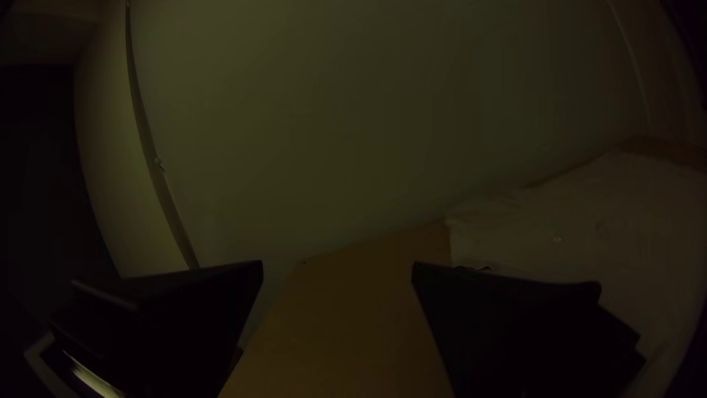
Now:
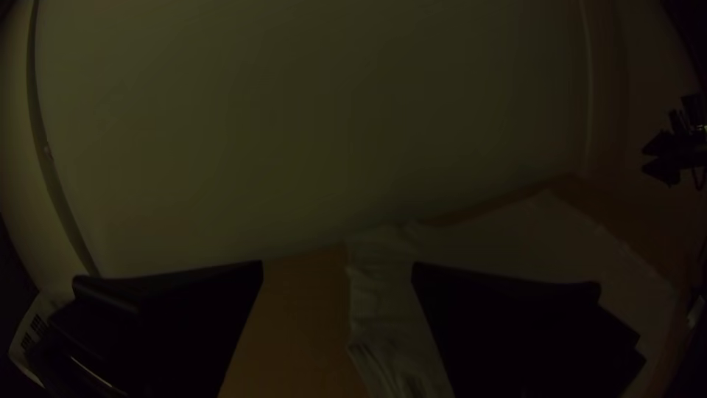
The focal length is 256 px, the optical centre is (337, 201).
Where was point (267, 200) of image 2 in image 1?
[368, 180]
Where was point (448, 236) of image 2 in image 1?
[531, 193]
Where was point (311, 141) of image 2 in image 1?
[399, 125]
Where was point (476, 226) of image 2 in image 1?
[554, 183]
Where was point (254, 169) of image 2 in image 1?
[355, 153]
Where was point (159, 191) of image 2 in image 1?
[270, 179]
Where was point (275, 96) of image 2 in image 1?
[364, 91]
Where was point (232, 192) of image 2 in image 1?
[337, 175]
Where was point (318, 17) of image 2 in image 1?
[383, 27]
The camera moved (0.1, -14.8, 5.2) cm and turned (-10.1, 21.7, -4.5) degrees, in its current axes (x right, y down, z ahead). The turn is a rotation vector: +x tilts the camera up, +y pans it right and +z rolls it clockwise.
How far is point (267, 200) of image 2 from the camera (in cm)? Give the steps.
In image 1: (368, 180)
Lens distortion: small
With the camera's turn undone = (368, 180) rotated by (10.1, -21.7, 4.5) degrees = (272, 130)
Shift in y = 130 - 200 = -70 px
Pixels from centre = 130 - 201 = -71 px
Depth = (focal length × move down - pixels from centre × move ahead) / shift = (256 × (-14.8) - (-71) × 5.2) / (-70) = (-3788.8 - (-369.2)) / (-70) = -3419.6 / (-70) = 48.9 cm
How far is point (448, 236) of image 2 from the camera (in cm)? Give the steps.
In image 1: (531, 193)
Lens distortion: too large to triangulate
Depth ≈ 47.9 cm
